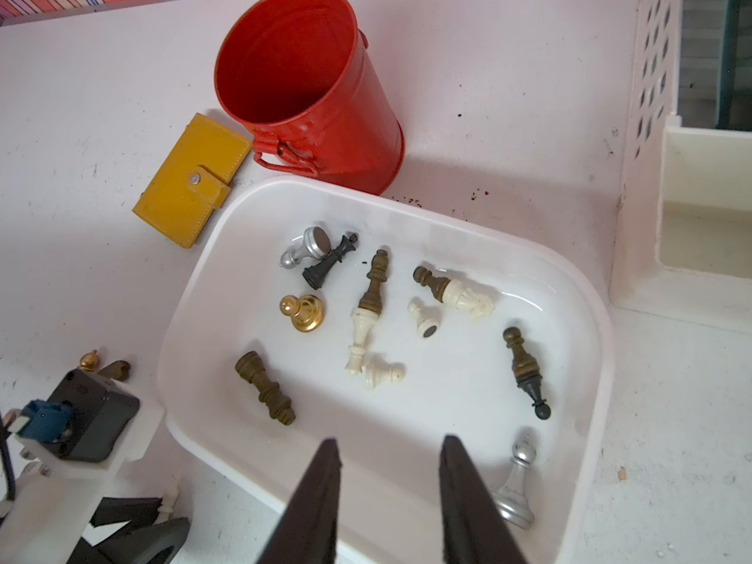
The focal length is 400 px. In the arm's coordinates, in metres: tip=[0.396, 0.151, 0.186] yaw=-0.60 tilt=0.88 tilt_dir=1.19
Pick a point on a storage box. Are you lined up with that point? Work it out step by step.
Storage box: at (458, 398)
Where the gripper would land, going straight down: (464, 424)
Gap right in the picture: about -0.004 m
Gap up in the picture: about 0.014 m
Picture right, in the arm's axes = (cos(yaw), sin(yaw)) = (cos(-0.60), sin(-0.60)) = (0.825, -0.565)
Picture up, in the arm's axes = (-sin(yaw), cos(yaw)) = (0.565, 0.825)
Move = gap right * picture right + gap up * picture up = -0.004 * (0.825, -0.565) + 0.014 * (0.565, 0.825) = (0.005, 0.014) m
Target = tip + move = (0.396, 0.151) + (0.005, 0.014) = (0.401, 0.165) m
Distance to move = sqrt(0.005^2 + 0.014^2) = 0.015 m
Lined up (within 0.02 m)? 0.015 < 0.02, so yes
